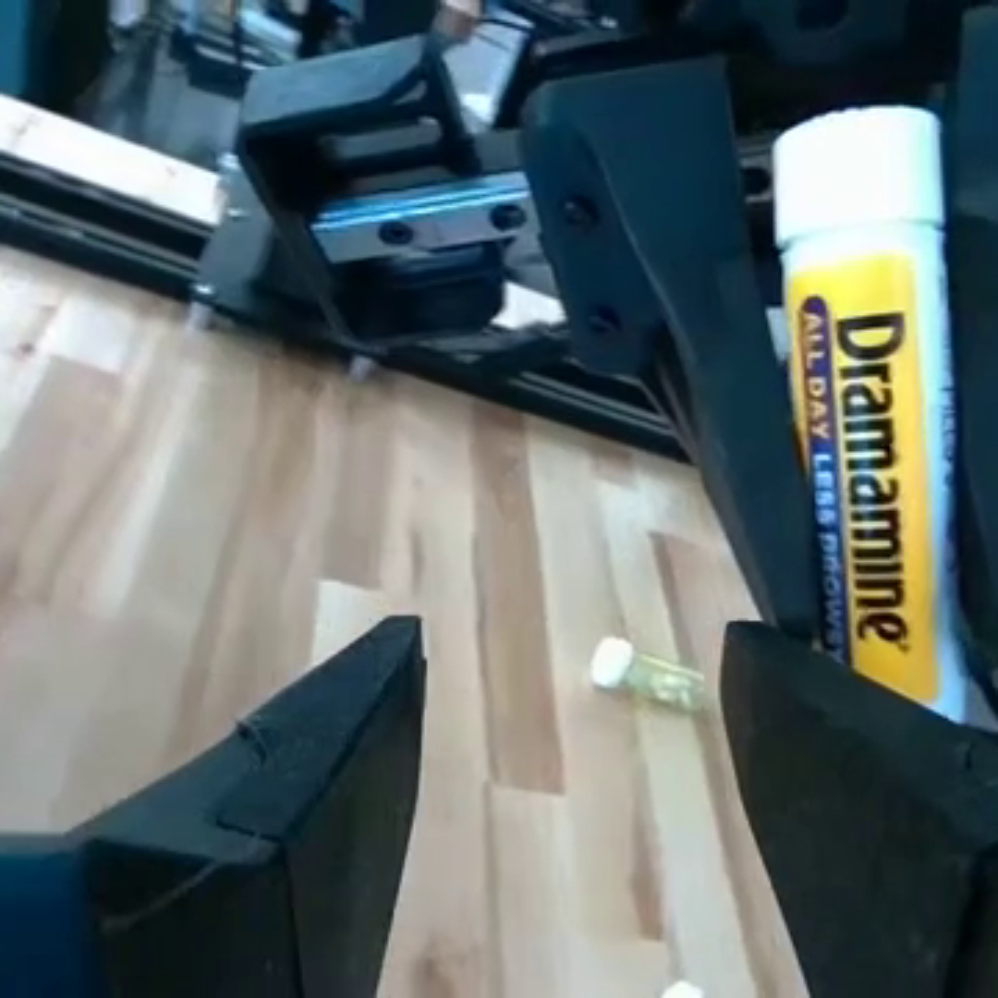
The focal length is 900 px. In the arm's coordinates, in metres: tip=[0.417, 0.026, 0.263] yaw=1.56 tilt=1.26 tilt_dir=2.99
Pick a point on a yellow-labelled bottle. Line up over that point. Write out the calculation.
Yellow-labelled bottle: pixel (871, 417)
Going straight down, the gripper lands: below the image
Offset right in the image ~ 0.018 m
Offset up in the image ~ 0.014 m
Image right, in the arm's axes = (cos(yaw), sin(yaw)) = (cos(1.56), sin(1.56)) = (0.011, 1.000)
Image up, in the arm's axes = (-sin(yaw), cos(yaw)) = (-1.000, 0.011)
Move = offset right * image right + offset up * image up = 0.018 * (0.011, 1.000) + 0.014 * (-1.000, 0.011) = (-0.014, 0.018) m
New position = tip + move = (0.417, 0.026) + (-0.014, 0.018) = (0.403, 0.044) m
Length of the move = sqrt((-0.014)**2 + 0.018**2) = 0.023 m
Lined up before the move (within 0.02 m)? 0.023 >= 0.02, so no
